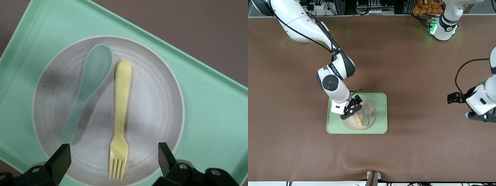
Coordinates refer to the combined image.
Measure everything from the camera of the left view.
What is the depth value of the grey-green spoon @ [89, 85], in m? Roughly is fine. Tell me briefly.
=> Seen from the camera, the grey-green spoon @ [89, 85] lies at a depth of 0.20m.
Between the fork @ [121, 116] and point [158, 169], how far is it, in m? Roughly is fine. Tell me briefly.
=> A string stretched from point [158, 169] to the fork @ [121, 116] would measure 0.09m.
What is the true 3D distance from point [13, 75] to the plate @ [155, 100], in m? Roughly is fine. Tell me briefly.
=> Taking depth into account, point [13, 75] and the plate @ [155, 100] are 0.22m apart.
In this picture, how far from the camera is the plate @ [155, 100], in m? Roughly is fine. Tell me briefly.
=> Measured from the camera, the plate @ [155, 100] is 0.21m away.
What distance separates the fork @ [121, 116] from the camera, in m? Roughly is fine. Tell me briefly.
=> From where the picture was taken, the fork @ [121, 116] is about 0.21m away.
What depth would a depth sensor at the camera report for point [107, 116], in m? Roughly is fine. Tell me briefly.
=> Point [107, 116] lies at roughly 0.21m from the camera.
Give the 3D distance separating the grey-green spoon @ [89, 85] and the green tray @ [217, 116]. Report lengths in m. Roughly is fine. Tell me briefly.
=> The Euclidean distance from the grey-green spoon @ [89, 85] to the green tray @ [217, 116] measures 0.18m.
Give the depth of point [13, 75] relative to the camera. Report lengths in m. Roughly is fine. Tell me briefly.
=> The estimated depth of point [13, 75] from the camera is 0.23m.
